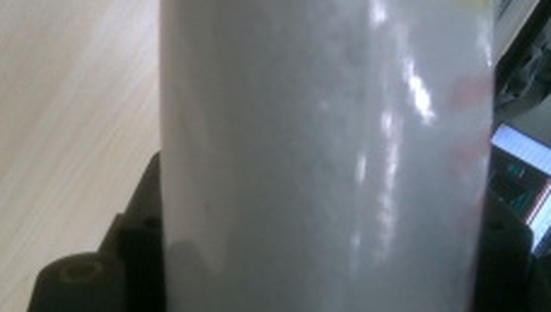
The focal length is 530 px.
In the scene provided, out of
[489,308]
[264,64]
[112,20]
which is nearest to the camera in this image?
[264,64]

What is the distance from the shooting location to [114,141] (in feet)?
1.078

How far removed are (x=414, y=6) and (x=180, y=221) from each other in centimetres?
3.9

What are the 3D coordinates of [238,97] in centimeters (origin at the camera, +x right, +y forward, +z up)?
(-0.4, 6.0, 0.7)

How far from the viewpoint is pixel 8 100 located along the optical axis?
230 millimetres

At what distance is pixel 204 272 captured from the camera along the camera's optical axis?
66mm

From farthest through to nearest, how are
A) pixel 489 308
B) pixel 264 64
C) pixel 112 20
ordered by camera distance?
pixel 112 20
pixel 489 308
pixel 264 64

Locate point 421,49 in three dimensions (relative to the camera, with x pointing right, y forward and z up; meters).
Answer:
(0.017, 0.062, 0.012)

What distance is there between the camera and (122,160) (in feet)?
1.153

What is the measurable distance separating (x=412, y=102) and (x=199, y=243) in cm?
3.1

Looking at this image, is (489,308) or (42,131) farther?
(42,131)

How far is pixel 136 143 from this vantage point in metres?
0.355

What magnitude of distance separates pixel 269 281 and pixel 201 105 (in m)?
0.023

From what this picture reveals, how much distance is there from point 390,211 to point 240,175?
0.018 m

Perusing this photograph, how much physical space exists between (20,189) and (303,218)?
0.837 feet

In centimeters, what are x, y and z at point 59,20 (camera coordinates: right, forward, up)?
(-9.6, 22.7, 6.0)

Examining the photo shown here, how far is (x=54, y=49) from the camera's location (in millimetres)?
236

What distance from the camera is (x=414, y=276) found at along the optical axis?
0.066 m

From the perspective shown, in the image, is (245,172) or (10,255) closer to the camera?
(245,172)

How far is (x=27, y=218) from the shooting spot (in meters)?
0.296

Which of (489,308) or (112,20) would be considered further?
(112,20)

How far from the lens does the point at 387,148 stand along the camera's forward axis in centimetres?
6.2
